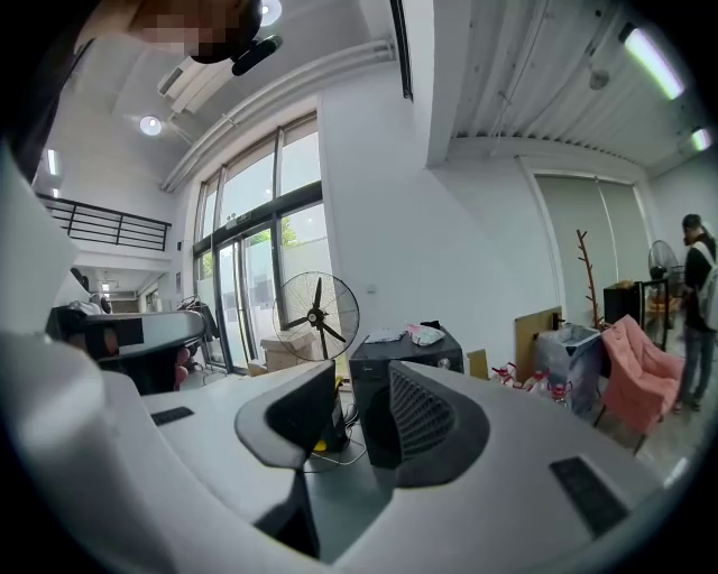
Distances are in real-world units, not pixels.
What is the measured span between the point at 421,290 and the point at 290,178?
10.403 feet

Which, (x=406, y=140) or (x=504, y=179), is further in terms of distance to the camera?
(x=406, y=140)

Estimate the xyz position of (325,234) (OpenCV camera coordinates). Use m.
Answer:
(-0.548, -0.793, 2.667)

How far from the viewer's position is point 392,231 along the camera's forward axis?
196.2cm

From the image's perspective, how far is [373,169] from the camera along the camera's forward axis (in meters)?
2.009

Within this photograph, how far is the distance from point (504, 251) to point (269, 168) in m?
4.566

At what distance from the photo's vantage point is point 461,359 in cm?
87.4

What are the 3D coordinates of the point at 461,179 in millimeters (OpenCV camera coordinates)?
(1258, -1281, 1715)

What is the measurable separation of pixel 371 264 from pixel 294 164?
276.1 cm

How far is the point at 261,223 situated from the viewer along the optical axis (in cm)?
306.4

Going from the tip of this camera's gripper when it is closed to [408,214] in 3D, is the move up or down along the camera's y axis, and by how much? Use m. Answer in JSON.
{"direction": "up", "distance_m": 0.879}

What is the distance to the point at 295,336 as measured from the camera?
206.2 cm

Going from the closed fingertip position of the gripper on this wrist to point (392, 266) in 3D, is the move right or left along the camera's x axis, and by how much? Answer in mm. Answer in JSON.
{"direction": "right", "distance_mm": 390}

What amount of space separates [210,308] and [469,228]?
18.738 ft

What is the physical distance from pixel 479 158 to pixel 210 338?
621.7 centimetres

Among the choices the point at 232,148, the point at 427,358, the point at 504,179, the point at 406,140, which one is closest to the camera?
the point at 427,358

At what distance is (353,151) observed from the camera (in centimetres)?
207.9

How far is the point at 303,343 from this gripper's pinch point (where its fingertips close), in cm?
230.7

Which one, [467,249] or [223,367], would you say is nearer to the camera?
[467,249]

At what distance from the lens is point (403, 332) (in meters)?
1.485

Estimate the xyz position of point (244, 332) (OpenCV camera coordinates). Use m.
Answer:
(-2.467, 1.044, 3.139)

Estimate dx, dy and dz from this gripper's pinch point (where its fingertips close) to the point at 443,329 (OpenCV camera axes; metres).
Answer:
(0.750, 0.350, 1.278)

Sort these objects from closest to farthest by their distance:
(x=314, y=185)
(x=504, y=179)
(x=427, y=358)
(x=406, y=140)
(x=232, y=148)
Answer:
(x=427, y=358) → (x=504, y=179) → (x=406, y=140) → (x=314, y=185) → (x=232, y=148)

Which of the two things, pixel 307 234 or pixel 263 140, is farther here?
pixel 263 140

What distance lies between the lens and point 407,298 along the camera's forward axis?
1925 mm

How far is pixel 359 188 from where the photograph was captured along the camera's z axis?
2063 millimetres

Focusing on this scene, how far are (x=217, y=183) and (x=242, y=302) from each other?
12.956 ft
